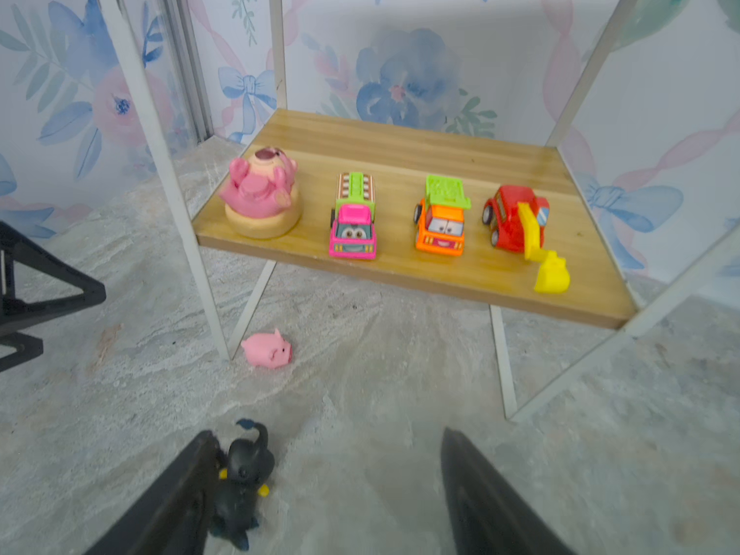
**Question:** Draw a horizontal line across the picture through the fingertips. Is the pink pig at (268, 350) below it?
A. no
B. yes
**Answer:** A.

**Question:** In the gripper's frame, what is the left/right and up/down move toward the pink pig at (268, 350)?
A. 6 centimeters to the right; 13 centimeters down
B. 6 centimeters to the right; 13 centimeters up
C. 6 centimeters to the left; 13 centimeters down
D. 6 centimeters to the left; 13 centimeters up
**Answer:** C.

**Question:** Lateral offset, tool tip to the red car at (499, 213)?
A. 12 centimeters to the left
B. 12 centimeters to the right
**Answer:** B.

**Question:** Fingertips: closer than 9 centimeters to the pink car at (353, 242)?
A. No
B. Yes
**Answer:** A.

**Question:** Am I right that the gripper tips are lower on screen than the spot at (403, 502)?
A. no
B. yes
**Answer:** A.

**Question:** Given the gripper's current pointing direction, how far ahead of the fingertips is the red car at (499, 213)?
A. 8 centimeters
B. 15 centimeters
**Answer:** B.

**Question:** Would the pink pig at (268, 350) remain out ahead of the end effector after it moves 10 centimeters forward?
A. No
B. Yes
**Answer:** B.

